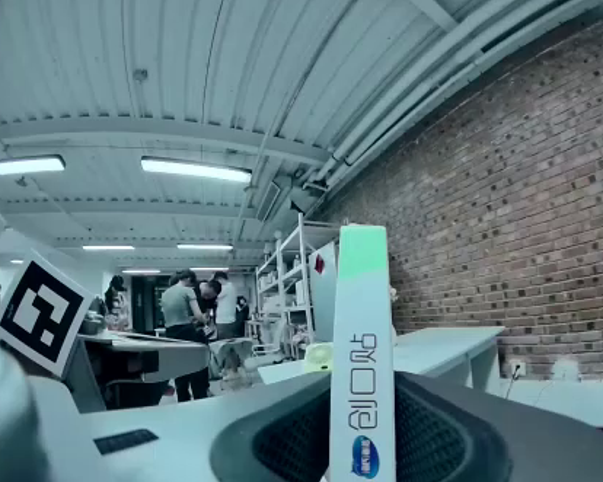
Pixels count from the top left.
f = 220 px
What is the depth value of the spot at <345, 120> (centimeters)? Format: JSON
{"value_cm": 231}

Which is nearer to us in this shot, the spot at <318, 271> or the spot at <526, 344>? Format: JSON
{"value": "spot at <526, 344>"}

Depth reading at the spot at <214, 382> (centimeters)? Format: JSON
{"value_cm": 299}

